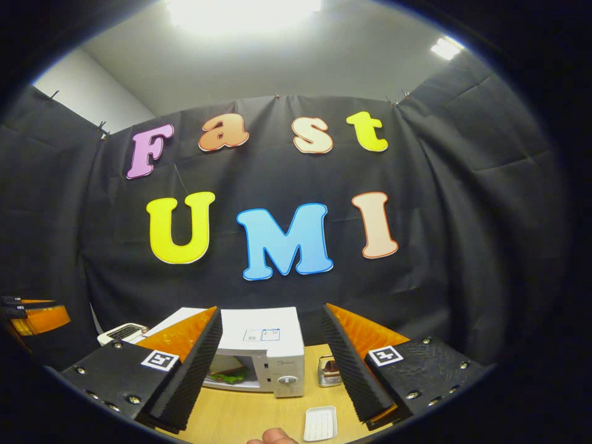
How far is the microwave oven at pixel (267, 351) from me, looking through this camera, in inches? -> It's about 13 in away.
What's the depth to the spot at pixel (382, 341), in inches? -> Approximately 3 in.
what depth is the spot at pixel (250, 264) at
(Unit: inches) -> The camera is 27 in from the spot at pixel (250, 264).
